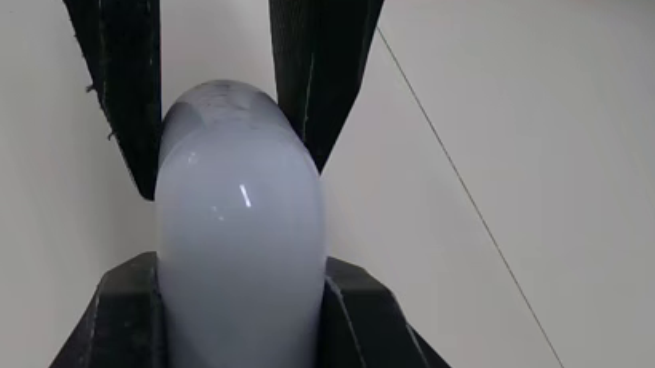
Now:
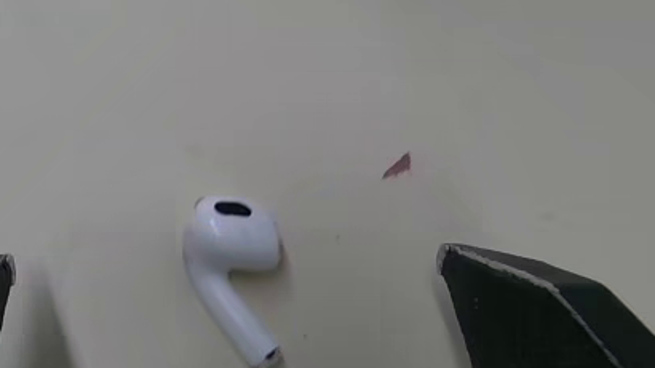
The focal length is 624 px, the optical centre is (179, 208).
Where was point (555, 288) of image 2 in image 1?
on the gripper
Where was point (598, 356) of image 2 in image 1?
on the gripper
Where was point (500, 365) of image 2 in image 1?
on the gripper
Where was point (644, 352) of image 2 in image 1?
on the gripper
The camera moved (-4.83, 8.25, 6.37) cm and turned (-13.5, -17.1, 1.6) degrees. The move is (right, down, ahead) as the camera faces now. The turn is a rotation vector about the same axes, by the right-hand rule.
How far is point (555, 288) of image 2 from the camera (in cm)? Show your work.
In image 1: it moves with the camera, so can't triangulate
Depth by eye ~ 7.2 cm
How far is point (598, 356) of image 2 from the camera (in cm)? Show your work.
In image 1: it moves with the camera, so can't triangulate
Depth by eye ~ 6.5 cm
